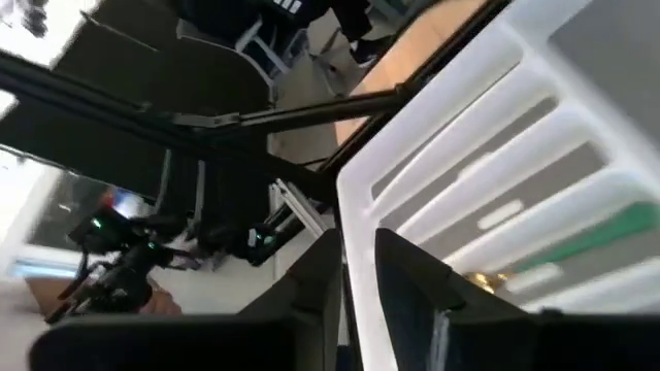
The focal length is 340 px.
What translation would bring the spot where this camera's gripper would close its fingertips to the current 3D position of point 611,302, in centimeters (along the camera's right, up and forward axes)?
(16.6, -5.6, 10.0)

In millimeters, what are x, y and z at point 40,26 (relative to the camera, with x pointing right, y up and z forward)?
(-2481, 1357, 2866)

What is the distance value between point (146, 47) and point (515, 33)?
10.651 feet

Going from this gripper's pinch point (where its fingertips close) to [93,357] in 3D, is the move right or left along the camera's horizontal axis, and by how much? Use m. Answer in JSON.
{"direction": "left", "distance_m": 0.036}

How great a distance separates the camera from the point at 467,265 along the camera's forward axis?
287 millimetres

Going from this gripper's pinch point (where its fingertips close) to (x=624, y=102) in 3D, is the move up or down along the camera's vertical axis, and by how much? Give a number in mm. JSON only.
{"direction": "up", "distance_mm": 77}

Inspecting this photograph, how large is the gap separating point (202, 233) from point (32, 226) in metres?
3.22

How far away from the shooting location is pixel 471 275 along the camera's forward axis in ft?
0.97

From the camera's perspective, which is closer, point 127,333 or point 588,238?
point 127,333

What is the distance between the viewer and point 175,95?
2.80 metres

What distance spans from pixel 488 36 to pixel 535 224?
0.585ft

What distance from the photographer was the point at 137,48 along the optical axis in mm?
2825

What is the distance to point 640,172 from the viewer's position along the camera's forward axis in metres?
0.20

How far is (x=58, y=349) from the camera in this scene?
3.6cm

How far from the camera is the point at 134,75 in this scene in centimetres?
273.4

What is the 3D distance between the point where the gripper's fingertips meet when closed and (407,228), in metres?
0.25

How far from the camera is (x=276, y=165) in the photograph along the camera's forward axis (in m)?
0.47

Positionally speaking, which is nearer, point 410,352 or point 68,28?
point 410,352

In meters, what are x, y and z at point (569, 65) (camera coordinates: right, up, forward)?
(0.203, 0.100, 0.281)

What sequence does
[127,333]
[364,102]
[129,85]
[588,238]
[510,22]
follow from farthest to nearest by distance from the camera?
[129,85] → [364,102] → [510,22] → [588,238] → [127,333]

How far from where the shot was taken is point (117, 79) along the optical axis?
2673 millimetres

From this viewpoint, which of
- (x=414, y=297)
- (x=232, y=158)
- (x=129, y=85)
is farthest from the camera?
(x=129, y=85)

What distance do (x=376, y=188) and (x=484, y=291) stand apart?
36.0 centimetres

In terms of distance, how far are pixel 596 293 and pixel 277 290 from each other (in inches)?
9.60

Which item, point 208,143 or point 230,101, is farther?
point 230,101

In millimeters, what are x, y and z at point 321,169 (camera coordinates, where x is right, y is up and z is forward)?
(-12, 22, 513)

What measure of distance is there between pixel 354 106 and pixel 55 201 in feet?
11.48
